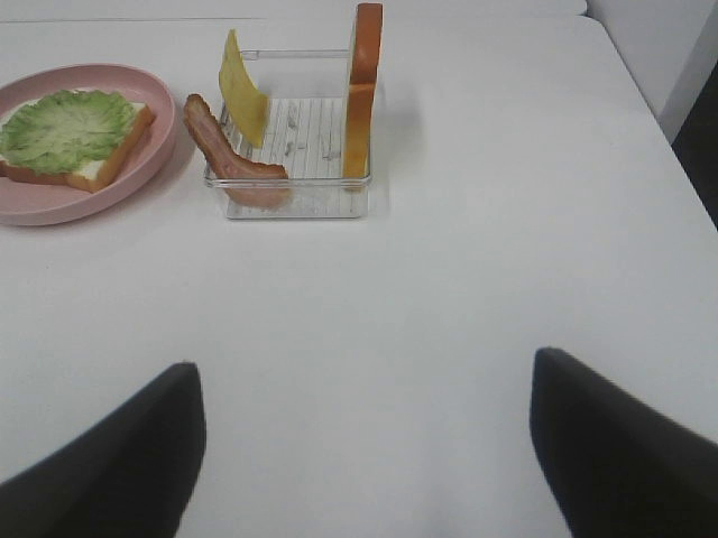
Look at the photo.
Estimate how much forward motion is left before the fingertips draw level with the bacon at (228, 165). I need it in centimetres.

35

how far left-right is the bacon at (228, 165) relative to the hand
I need it in centimetres.

left by 10

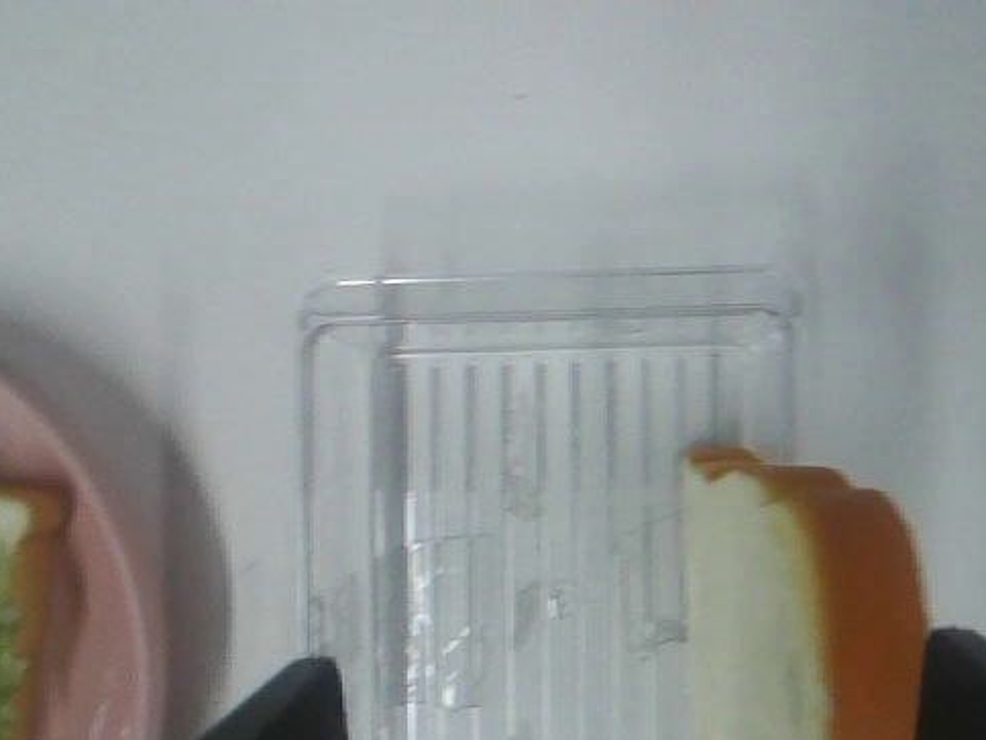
Estimate how much forward motion is left before the fingertips draw level with the plate at (104, 657). I need it in centimetres.

17

how far left-right is the plate at (104, 657) relative to the hand
I need it in centimetres.

left by 15

